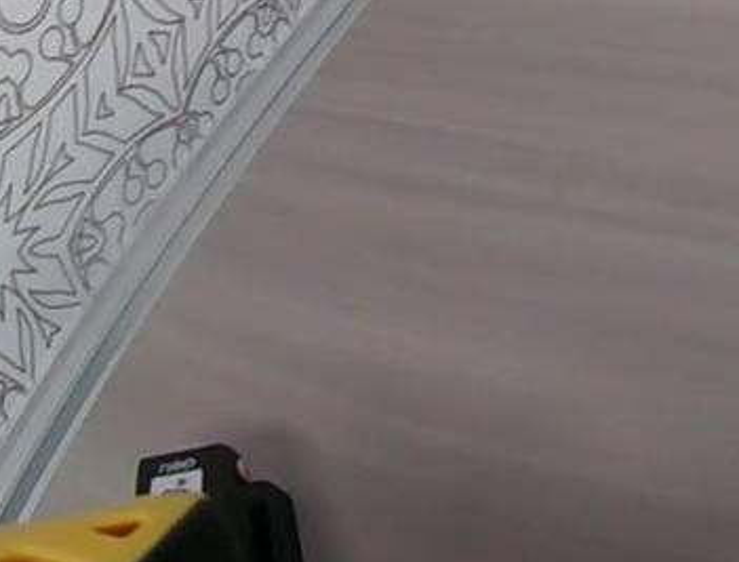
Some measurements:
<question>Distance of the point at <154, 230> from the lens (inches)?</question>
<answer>I'd estimate 14.6 inches.</answer>
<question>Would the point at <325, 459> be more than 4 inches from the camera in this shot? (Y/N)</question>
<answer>Y.</answer>
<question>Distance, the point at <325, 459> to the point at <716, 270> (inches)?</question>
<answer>They're about 4.5 inches apart.</answer>
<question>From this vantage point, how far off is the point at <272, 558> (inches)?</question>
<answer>Close to 7.8 inches.</answer>
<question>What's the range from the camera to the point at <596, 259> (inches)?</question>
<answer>Roughly 9.3 inches from the viewpoint.</answer>
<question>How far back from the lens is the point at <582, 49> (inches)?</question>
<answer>Around 11.6 inches.</answer>
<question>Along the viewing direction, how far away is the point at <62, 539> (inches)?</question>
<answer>Roughly 3.4 inches.</answer>
